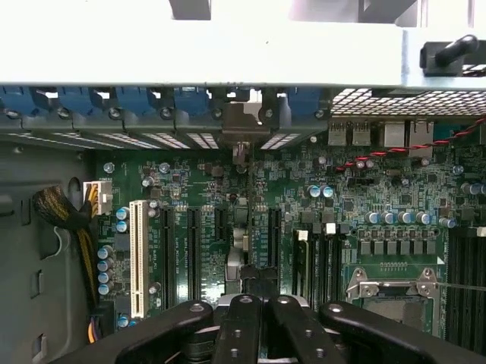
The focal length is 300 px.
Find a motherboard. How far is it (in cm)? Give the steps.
Position in the image: (357, 235)
Edge pixels: (99, 229), (449, 238)
Size in the image = sqrt((449 - 99)^2 + (238 - 229)^2) = 350 px
Real size: about 27.2 cm
Distance from the camera = focal length * real size / size in the image = 300 * 27.2 / 350 = 23.3 cm
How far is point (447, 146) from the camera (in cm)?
23.2
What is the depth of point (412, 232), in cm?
23.2
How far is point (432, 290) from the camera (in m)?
0.232
